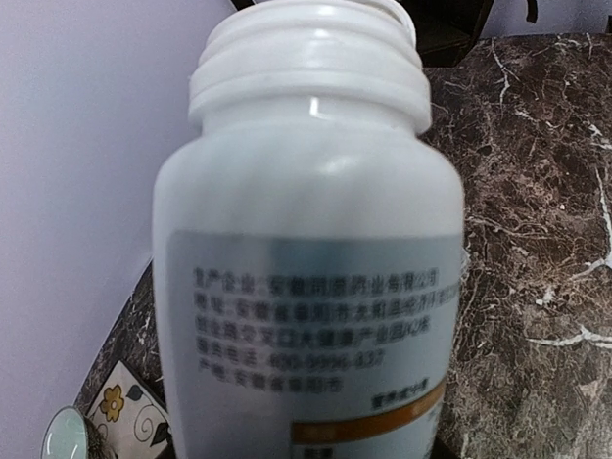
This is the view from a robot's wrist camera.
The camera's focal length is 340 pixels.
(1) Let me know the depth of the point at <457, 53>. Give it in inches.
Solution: 5.8
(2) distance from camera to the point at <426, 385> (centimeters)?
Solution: 4.9
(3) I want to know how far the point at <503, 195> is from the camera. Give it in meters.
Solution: 0.278
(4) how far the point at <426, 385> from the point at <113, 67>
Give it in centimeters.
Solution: 61.0
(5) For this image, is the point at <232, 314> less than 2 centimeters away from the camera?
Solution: no
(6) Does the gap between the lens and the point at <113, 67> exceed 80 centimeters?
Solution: no
